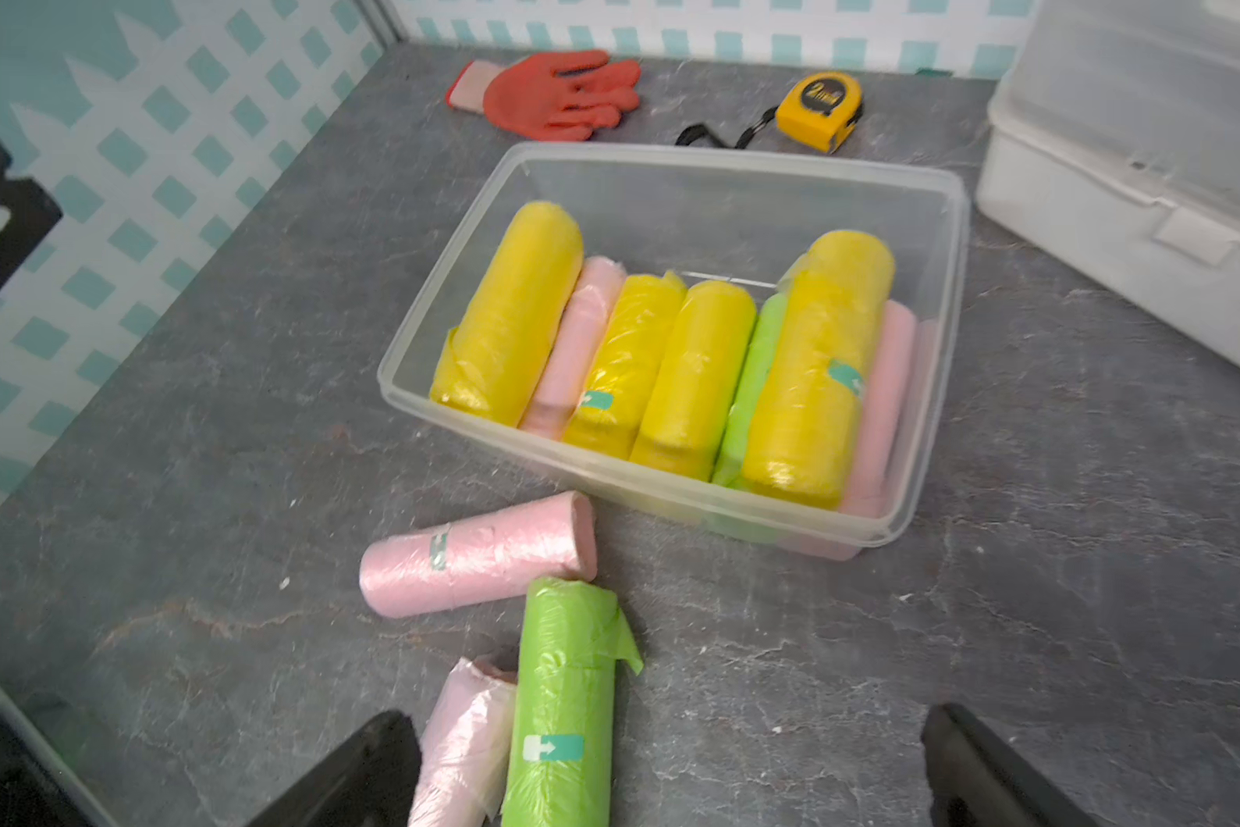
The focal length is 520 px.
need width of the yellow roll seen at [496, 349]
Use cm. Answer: 5.1 cm
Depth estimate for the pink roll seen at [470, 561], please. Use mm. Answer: 300 mm
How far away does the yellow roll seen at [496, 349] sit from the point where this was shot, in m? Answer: 0.300 m
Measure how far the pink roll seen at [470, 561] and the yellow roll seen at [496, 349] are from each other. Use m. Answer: 0.114 m
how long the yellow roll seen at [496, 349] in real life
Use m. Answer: 0.141 m
